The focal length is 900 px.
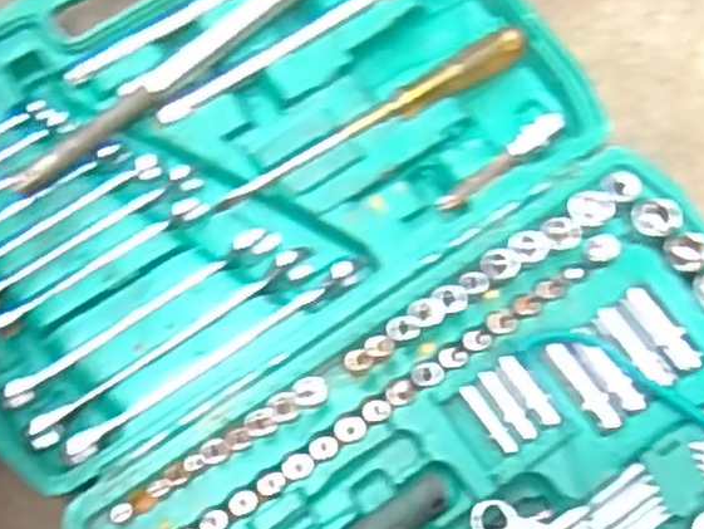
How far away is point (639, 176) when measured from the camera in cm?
60.6

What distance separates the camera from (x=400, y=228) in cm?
61.1

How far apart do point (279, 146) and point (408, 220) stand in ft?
0.342

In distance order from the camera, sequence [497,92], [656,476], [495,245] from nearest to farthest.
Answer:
[656,476] < [495,245] < [497,92]

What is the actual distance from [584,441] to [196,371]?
25.1 cm

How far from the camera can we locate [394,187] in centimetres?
62.2

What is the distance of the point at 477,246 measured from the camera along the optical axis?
1.945ft

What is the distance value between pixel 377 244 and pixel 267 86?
14.8cm

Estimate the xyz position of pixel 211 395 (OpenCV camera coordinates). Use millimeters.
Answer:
(-88, 84, 570)

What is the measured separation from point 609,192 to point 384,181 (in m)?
0.152

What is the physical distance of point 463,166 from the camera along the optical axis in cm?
62.7

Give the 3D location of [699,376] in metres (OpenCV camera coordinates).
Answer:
(0.227, 0.073, 0.565)

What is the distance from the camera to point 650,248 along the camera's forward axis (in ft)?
1.937

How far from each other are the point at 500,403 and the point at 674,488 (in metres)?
0.118

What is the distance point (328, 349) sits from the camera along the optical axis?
56.8cm

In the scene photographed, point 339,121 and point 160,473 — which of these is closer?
point 160,473

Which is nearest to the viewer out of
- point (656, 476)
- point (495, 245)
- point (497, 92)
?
point (656, 476)

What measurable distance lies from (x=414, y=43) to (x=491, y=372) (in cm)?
26.8

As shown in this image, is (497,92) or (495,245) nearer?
(495,245)

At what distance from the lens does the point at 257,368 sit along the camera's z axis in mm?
568

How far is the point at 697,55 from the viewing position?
0.694 meters

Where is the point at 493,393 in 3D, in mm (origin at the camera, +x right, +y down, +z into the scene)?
(92, 83, 562)
